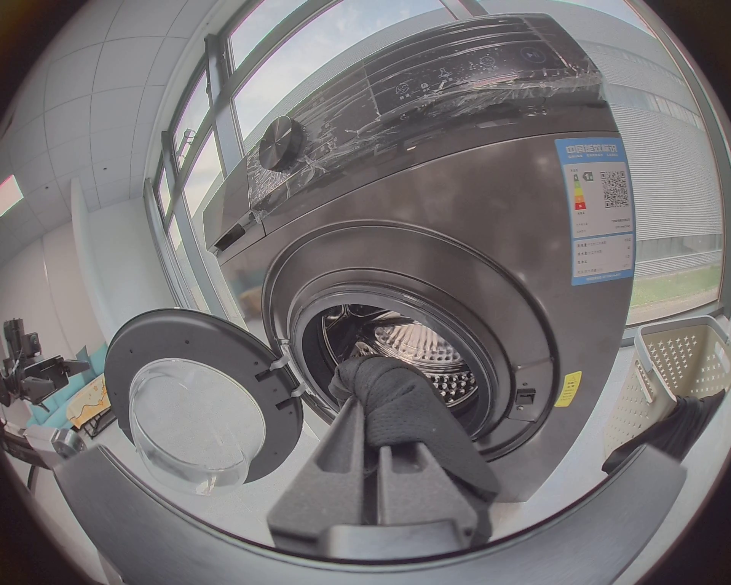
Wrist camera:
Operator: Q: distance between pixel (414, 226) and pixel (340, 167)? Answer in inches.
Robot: About 3.3 in.
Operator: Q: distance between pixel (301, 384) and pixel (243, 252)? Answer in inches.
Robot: About 11.2 in.
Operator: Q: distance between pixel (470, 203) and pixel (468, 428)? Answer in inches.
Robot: About 11.3 in.
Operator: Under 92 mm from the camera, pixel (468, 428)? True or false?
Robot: False.
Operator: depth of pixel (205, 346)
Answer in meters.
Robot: The depth is 0.278 m.
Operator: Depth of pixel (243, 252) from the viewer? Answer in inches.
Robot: The depth is 11.1 in.
